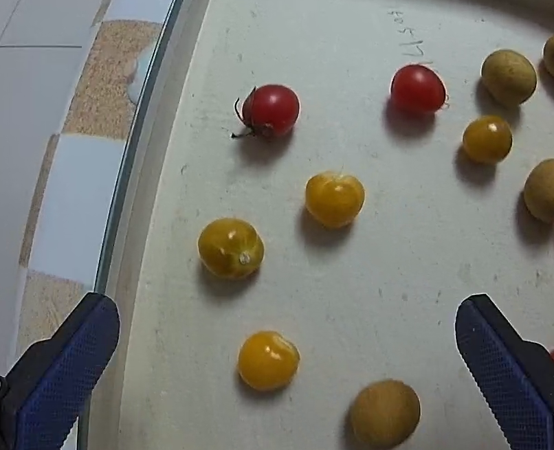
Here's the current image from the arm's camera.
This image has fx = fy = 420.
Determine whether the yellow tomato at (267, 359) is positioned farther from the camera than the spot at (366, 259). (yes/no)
no

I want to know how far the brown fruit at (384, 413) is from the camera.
13.8cm

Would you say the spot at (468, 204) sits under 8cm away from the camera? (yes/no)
no

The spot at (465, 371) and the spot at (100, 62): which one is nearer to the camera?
the spot at (465, 371)

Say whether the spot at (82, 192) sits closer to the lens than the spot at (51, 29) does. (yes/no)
yes

